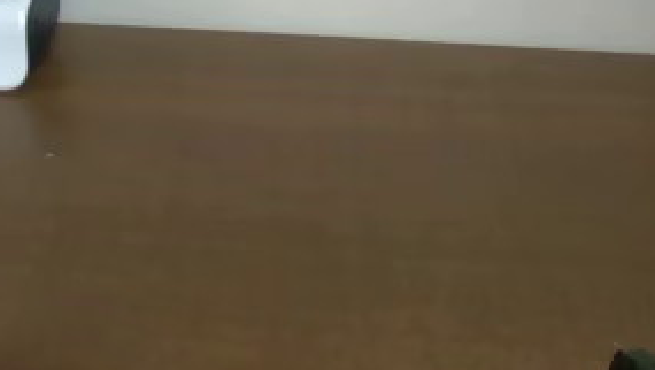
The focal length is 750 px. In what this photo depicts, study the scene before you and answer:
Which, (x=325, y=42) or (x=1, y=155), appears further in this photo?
(x=325, y=42)

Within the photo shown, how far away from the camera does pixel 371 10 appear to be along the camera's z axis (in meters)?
0.616

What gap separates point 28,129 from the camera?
0.472 m

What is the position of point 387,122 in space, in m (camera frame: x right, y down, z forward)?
(0.039, -0.043, 0.510)

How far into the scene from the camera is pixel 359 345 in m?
0.340

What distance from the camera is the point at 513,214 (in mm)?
430

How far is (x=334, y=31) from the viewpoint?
0.628 metres

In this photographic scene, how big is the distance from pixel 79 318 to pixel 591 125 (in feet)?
1.179

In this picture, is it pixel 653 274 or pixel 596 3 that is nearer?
pixel 653 274

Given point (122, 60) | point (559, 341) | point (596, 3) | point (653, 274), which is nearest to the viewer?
point (559, 341)

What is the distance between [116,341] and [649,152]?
1.150 feet

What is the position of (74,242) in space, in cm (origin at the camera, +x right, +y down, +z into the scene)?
(-13.3, 3.0, 38.2)

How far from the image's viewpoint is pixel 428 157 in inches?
18.74

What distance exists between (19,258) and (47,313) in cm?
4.6

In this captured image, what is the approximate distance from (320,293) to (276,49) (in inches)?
11.19

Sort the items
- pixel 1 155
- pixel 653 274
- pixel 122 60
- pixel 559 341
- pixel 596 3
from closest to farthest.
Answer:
pixel 559 341
pixel 653 274
pixel 1 155
pixel 122 60
pixel 596 3

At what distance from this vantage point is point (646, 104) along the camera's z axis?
0.555m

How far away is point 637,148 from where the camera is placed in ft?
1.643

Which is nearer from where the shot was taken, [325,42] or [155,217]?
[155,217]

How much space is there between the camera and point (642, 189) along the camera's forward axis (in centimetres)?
46.2

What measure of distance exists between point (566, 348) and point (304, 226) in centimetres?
13.9

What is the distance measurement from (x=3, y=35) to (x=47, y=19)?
0.202 feet

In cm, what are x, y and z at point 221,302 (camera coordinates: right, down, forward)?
(-5.1, 5.5, 35.6)
